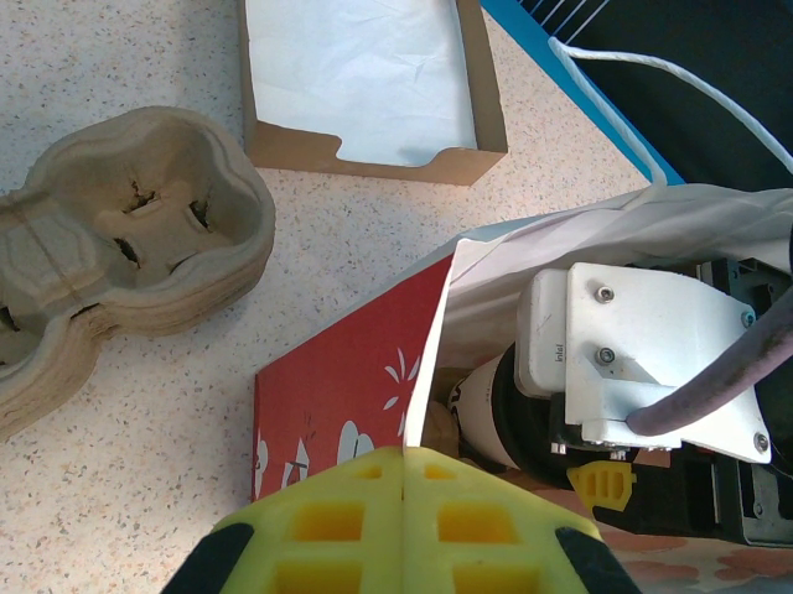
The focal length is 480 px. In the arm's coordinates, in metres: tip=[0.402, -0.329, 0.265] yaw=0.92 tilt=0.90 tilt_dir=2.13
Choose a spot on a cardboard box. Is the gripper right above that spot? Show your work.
Cardboard box: pixel (276, 147)
Where the gripper would land: (247, 469)
Error right in the image ≈ -0.008 m, after correcting for the viewing angle (in raw pixels, the point is right of the landing spot)
Error up in the image ≈ 0.217 m
Image right, in the arm's axes = (cos(yaw), sin(yaw)) = (cos(0.92), sin(0.92)) = (0.606, 0.796)
Image up, in the arm's axes = (-sin(yaw), cos(yaw)) = (-0.796, 0.606)
Move = error right · image right + error up · image up = -0.008 · (0.606, 0.796) + 0.217 · (-0.796, 0.606) = (-0.178, 0.125) m
Goal = tip + move = (0.402, -0.329) + (-0.178, 0.125) = (0.224, -0.204) m
Distance to move = √((-0.178)² + 0.125²) = 0.218 m
Lined up (within 0.02 m)? 0.218 ≥ 0.02, so no
